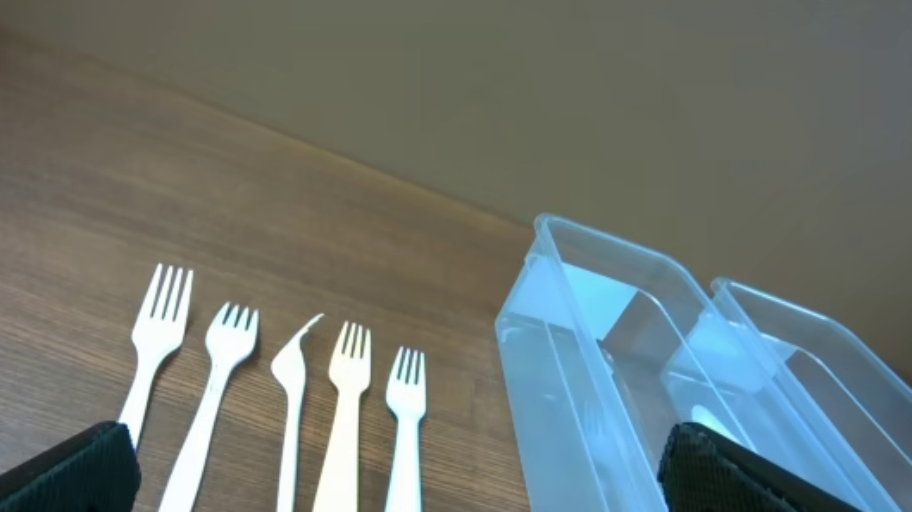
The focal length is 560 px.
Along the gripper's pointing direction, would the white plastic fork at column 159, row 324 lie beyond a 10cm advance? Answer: yes
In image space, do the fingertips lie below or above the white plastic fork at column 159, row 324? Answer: The fingertips appear below the white plastic fork at column 159, row 324 in the photo.
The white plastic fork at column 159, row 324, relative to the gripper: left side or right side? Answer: The white plastic fork at column 159, row 324? left.
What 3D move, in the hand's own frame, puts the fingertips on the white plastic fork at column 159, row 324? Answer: The gripper should go 14.2cm to the left, 10.8cm down and 20.0cm forward.
